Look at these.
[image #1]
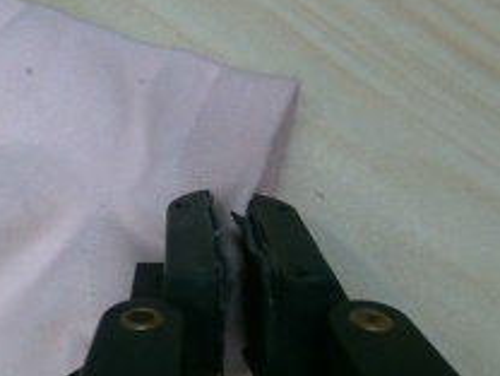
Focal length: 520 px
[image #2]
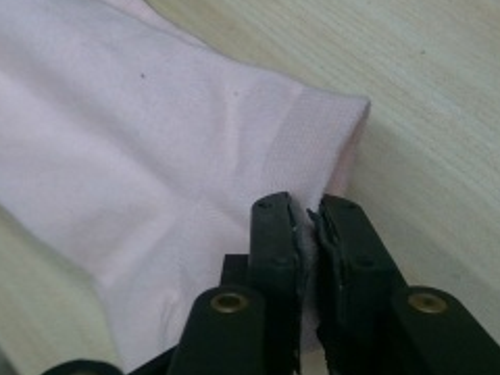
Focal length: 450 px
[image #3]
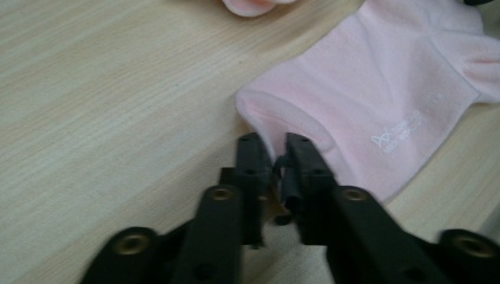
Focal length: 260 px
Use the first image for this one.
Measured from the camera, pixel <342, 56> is 13.0 cm away.
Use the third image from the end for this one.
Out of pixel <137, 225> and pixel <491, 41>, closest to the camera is pixel <137, 225>.
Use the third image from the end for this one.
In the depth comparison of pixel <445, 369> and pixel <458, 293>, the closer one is pixel <445, 369>.
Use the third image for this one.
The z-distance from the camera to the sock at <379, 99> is 11.9 cm.
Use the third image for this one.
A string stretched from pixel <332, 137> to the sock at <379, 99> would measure 3.5 cm.
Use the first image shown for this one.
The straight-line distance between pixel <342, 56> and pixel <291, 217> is 5.7 cm.
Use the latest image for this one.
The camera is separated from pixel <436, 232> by 11.5 cm.
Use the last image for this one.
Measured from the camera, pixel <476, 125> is 13.7 cm away.
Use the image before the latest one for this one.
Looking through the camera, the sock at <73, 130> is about 14.7 cm away.
